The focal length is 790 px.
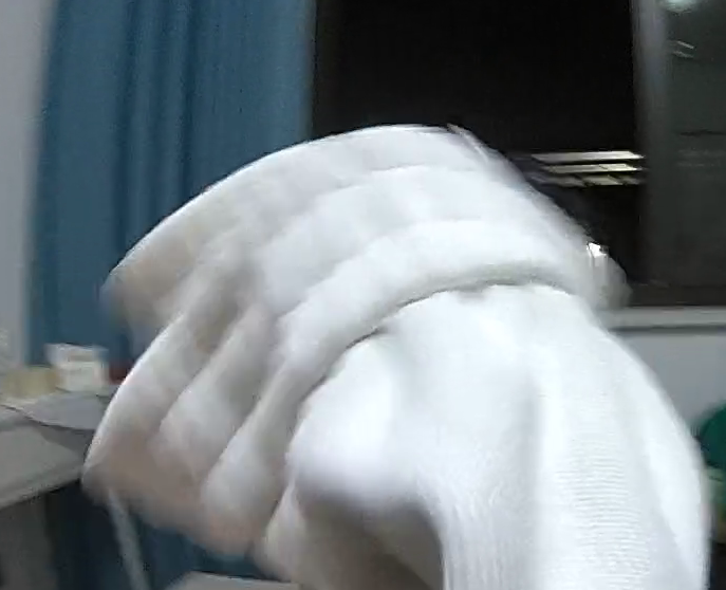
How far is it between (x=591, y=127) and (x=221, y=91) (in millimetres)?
1001

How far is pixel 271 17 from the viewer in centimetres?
207.2

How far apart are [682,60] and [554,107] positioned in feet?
1.180

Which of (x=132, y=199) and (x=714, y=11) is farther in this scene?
(x=132, y=199)

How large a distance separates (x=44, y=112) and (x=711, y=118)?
6.470ft

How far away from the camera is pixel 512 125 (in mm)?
2065

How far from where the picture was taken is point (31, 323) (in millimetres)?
2346

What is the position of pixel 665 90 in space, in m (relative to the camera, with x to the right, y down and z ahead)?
(0.729, -0.530, 1.833)

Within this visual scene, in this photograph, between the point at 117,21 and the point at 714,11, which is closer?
the point at 714,11

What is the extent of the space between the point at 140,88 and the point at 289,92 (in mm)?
480

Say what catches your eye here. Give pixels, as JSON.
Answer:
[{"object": "white sock", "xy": [443, 398]}]

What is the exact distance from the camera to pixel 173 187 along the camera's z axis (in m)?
2.159

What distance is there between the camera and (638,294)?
5.880 feet

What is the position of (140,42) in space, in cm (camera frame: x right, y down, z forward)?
(-68.5, -74.2, 219.9)

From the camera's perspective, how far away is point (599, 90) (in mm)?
1948

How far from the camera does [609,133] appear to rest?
1942 mm

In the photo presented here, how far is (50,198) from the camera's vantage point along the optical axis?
2.339 metres

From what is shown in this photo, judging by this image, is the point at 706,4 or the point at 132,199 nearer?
the point at 706,4
